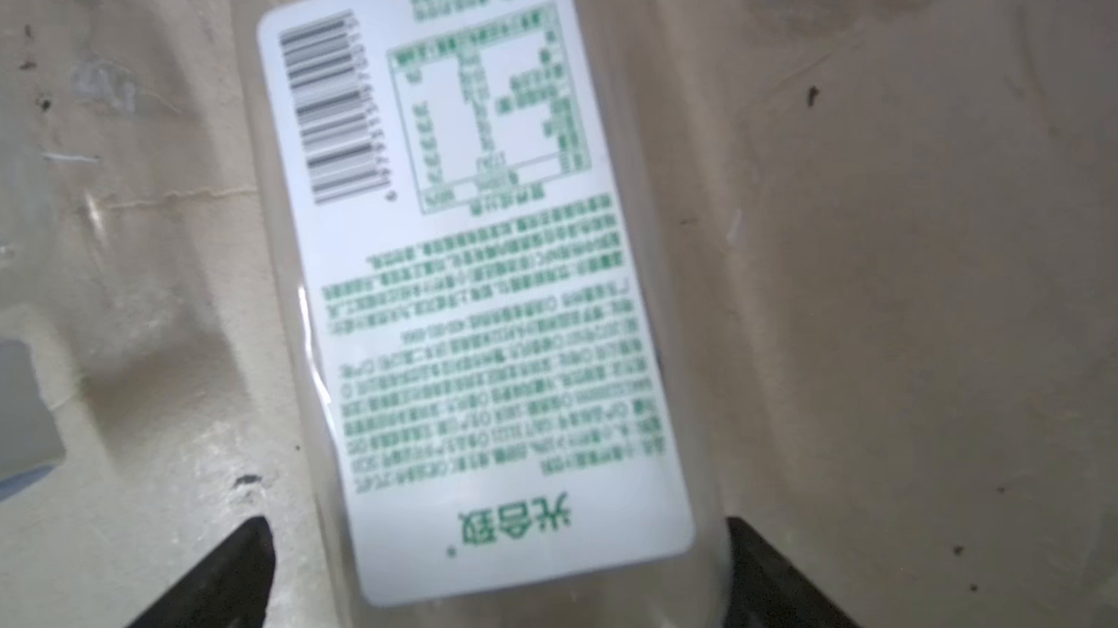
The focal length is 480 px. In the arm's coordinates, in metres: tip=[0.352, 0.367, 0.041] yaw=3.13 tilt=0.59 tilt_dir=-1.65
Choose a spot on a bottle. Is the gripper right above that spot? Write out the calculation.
Bottle: at (519, 508)
Going straight down, the gripper lands at: (489, 561)
Gap right in the image ≈ 0.004 m
Gap up in the image ≈ 0.016 m
Image right, in the arm's axes = (cos(yaw), sin(yaw)) = (cos(3.13), sin(3.13)) = (-1.000, 0.012)
Image up, in the arm's axes = (-sin(yaw), cos(yaw)) = (-0.012, -1.000)
Move = gap right · image right + gap up · image up = 0.004 · (-1.000, 0.012) + 0.016 · (-0.012, -1.000) = (-0.004, -0.016) m
Target = tip + move = (0.352, 0.367) + (-0.004, -0.016) = (0.348, 0.351) m
Length of the move = √((-0.004)² + (-0.016)²) = 0.016 m
Lined up (within 0.02 m)? 0.016 < 0.02, so yes
